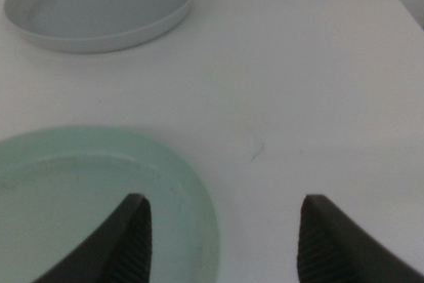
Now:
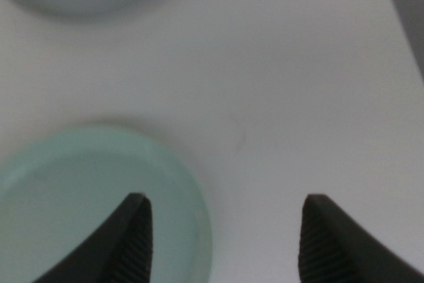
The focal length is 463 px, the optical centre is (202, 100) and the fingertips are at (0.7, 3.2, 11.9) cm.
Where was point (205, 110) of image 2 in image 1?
[215, 122]
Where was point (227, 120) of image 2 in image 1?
[240, 131]
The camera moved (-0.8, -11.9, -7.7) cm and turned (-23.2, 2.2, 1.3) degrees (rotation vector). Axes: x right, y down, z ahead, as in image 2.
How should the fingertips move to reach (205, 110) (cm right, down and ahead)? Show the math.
Same point in image 1: (215, 122)
Lens distortion: small
Corrected for the turn = (215, 122) rotated by (23.2, -2.2, -1.3) degrees = (196, -73)
Parallax in y = -73 − 110 = -183 px
Pixels from centre = -73 − 100 = -173 px
Depth = (focal length × move down − pixels from centre × move ahead) ÷ parallax = (463 × (-11.9) − (-173) × (-7.7)) ÷ (-183) = (-5509.7 − 1332.1) ÷ (-183) = -6841.8 ÷ (-183) = 37.4 cm
Right of the camera = (x − centre x) × depth ÷ focal length = (205 − 202) × 37.4 ÷ 463 = 0.2 cm
Down from the camera = (y − centre y) × depth ÷ focal length = (110 − 100) × 37.4 ÷ 463 = 0.8 cm
From the fingertips = (right, down, depth) − fingertips = (0.2, 0.8, 37.4) − (0.7, 3.2, 11.9) = (-0.5, -2.4, 25.5) cm
If I closed now, would that point be between the fingertips? no
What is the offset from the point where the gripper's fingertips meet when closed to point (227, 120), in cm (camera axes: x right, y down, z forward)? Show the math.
Same point in image 1: (240, 131)
Lens distortion: small
Corrected for the turn = (240, 131) rotated by (23.2, -2.2, -1.3) degrees = (222, -63)
Parallax in y = -63 − 120 = -183 px
Pixels from centre = -63 − 100 = -163 px
Depth = (focal length × move down − pixels from centre × move ahead) ÷ parallax = (463 × (-11.9) − (-163) × (-7.7)) ÷ (-183) = (-5509.7 − 1255.1) ÷ (-183) = -6764.8 ÷ (-183) = 37.0 cm
Right of the camera = (x − centre x) × depth ÷ focal length = (227 − 202) × 37.0 ÷ 463 = 2.0 cm
Down from the camera = (y − centre y) × depth ÷ focal length = (120 − 100) × 37.0 ÷ 463 = 1.6 cm
From the fingertips = (right, down, depth) − fingertips = (2.0, 1.6, 37.0) − (0.7, 3.2, 11.9) = (1.3, -1.6, 25.1) cm
If I closed now, would that point be between the fingertips? no
